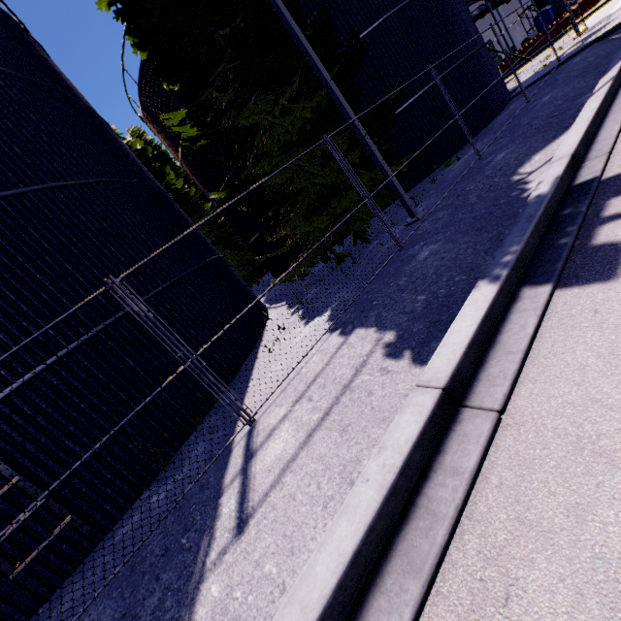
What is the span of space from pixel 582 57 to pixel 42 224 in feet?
62.8

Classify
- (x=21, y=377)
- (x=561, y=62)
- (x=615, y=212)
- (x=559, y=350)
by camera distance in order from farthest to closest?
1. (x=561, y=62)
2. (x=21, y=377)
3. (x=615, y=212)
4. (x=559, y=350)

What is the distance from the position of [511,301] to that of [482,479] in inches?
81.6

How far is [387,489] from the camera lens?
235 centimetres

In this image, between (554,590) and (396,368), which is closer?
(554,590)

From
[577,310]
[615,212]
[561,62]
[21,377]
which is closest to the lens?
[577,310]

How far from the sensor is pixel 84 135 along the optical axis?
8.66 metres

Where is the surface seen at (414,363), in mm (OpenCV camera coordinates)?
(1400, 710, 4168)

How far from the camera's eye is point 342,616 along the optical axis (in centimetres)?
203

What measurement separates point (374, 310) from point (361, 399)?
206 cm

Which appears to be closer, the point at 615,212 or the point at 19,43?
the point at 615,212

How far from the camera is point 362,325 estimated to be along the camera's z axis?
564 cm

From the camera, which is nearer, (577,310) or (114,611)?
(577,310)

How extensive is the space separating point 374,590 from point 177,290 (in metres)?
7.71

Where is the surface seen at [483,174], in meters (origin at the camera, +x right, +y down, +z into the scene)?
(4.63, -3.64, 8.30)

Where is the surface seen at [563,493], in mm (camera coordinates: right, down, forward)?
(1525, 1103, 1873)

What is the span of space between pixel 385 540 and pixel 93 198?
908cm

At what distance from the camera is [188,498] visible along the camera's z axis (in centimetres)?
464

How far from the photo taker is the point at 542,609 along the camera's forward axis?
1.56m

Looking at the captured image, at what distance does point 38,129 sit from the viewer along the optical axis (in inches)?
290

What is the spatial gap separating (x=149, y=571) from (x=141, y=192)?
9.28 metres

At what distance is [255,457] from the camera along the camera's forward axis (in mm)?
4438

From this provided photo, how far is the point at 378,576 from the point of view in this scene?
2105 millimetres
